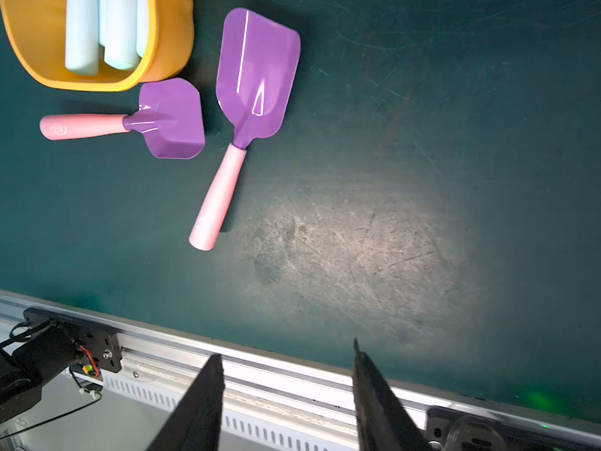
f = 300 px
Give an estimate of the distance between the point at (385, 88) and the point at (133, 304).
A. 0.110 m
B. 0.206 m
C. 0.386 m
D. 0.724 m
C

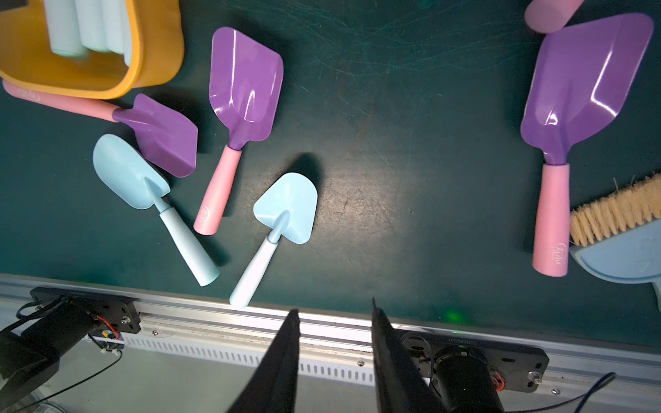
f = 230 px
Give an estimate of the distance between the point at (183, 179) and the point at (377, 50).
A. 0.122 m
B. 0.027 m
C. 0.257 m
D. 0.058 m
C

